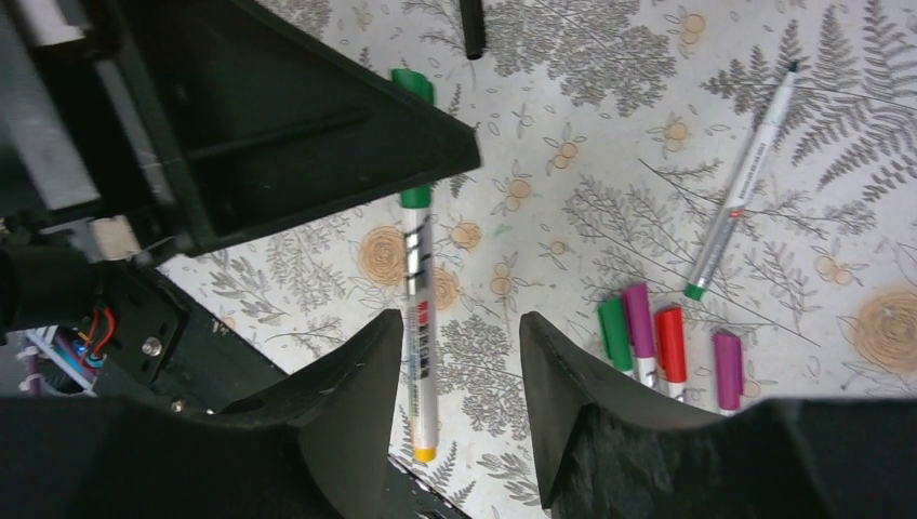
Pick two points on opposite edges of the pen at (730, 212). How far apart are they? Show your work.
Real size ≈ 13.3 cm
Opposite edges: (692, 299), (796, 65)
Apparent size = √((796 - 692)² + (299 - 65)²) = 256 px
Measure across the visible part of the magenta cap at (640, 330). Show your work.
Real size ≈ 4.1 cm
Opposite edges: (634, 285), (644, 357)
Apparent size = √((644 - 634)² + (357 - 285)²) = 73 px
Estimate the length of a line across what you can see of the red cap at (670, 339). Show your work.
Real size ≈ 4.0 cm
Opposite edges: (668, 310), (673, 381)
Apparent size = √((673 - 668)² + (381 - 310)²) = 71 px
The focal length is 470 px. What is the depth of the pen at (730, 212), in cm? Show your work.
Distance = focal length · real size / apparent size = 470 · 13.3 / 256 = 24.4 cm
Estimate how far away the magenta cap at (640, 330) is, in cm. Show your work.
Distance = focal length · real size / apparent size = 470 · 4.1 / 73 = 26.4 cm
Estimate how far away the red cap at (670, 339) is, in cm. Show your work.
Distance = focal length · real size / apparent size = 470 · 4.0 / 71 = 26.5 cm
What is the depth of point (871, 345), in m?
0.24
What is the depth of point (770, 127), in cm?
24.2
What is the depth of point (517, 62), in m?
0.28
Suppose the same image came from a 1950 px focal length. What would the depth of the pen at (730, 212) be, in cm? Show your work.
Distance = focal length · real size / apparent size = 1950 · 13.3 / 256 = 101.3 cm
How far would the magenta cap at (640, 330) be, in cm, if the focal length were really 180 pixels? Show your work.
Distance = focal length · real size / apparent size = 180 · 4.1 / 73 = 10.1 cm
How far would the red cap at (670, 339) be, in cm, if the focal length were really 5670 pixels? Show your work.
Distance = focal length · real size / apparent size = 5670 · 4.0 / 71 = 319.4 cm
